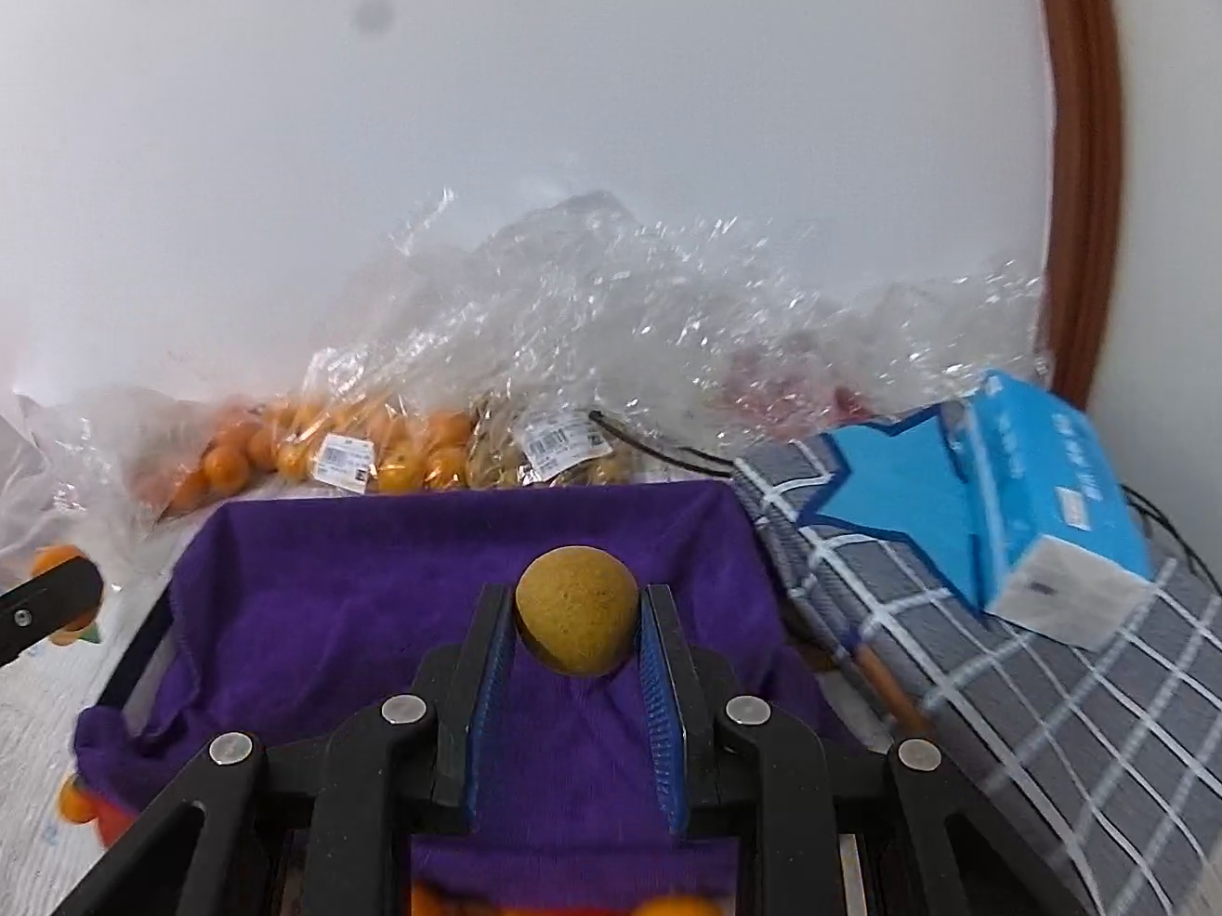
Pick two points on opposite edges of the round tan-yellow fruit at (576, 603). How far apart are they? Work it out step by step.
Physical size ≈ 2.7 cm
Edge pixels: (574, 675), (579, 546)
Size in pixels = sqrt((579 - 574)^2 + (675 - 546)^2) = 129 px
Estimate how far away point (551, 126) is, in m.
0.376
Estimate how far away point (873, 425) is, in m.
0.316
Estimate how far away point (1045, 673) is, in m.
0.182
